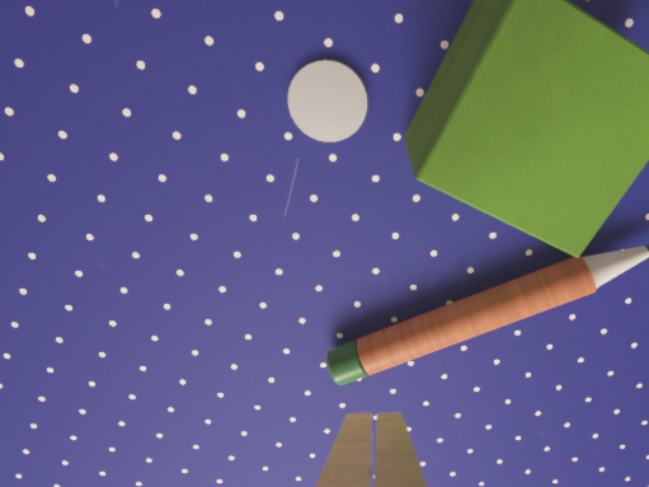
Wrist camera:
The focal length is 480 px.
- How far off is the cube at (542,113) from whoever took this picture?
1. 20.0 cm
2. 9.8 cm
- 2
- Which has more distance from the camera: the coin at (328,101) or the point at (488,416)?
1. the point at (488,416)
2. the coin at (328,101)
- 1
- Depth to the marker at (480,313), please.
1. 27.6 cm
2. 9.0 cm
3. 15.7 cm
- 3
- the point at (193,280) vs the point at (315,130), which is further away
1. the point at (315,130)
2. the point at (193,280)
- 2
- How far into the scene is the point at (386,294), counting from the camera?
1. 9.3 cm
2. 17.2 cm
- 2
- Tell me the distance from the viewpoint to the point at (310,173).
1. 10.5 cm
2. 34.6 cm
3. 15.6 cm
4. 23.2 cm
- 3
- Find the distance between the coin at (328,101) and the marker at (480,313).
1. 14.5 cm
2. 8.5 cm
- 2
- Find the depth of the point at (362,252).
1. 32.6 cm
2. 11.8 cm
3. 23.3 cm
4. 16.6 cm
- 4
